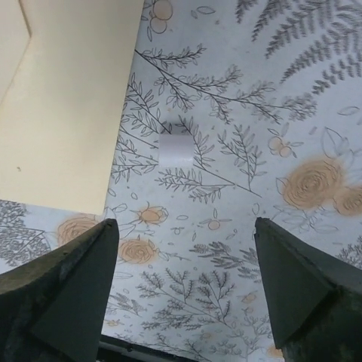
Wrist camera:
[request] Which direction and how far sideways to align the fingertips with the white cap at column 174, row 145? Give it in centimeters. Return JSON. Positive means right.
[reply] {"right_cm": -0.8}
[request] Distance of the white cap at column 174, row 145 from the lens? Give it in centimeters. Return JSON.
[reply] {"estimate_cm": 20.3}
